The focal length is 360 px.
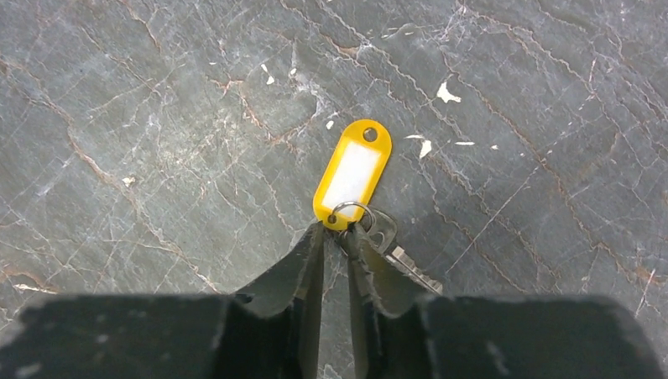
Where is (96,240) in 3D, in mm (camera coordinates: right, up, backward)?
(-102, -22, -156)

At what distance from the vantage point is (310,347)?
81 mm

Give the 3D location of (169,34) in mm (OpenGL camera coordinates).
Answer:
(-70, 65, -153)

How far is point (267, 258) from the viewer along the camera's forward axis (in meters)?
0.16

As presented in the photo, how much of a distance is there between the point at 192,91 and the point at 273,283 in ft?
0.34

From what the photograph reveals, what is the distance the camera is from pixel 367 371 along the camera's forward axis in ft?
0.20

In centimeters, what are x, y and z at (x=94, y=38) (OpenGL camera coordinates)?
(-10.1, 6.4, -15.3)

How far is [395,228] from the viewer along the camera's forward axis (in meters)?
0.16

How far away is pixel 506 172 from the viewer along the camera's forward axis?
156mm

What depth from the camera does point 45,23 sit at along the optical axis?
153 millimetres

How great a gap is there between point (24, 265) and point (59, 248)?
16 millimetres

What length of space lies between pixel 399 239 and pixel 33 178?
0.521 feet

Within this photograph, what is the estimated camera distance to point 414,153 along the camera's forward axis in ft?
0.51

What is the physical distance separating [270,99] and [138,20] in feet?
0.21

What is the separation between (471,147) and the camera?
0.511ft

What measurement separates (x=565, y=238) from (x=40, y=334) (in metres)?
0.18

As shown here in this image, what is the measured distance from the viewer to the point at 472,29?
0.15m

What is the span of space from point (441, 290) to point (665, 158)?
0.12 meters
